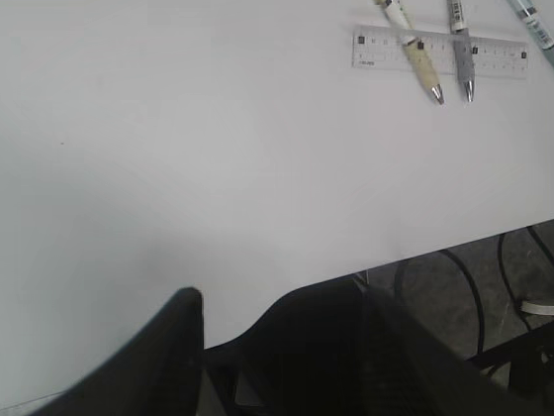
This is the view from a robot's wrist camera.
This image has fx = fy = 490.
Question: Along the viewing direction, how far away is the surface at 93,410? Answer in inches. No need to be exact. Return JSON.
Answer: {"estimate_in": 3}

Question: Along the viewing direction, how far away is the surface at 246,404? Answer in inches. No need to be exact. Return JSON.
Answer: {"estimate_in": 25}

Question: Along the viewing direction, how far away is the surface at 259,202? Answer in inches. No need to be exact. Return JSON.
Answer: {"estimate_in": 13}

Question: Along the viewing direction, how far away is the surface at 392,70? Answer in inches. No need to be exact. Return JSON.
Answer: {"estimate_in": 14}

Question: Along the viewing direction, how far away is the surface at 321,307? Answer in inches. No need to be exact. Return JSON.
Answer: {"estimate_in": 15}

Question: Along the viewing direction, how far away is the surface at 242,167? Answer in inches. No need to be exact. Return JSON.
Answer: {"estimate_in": 13}

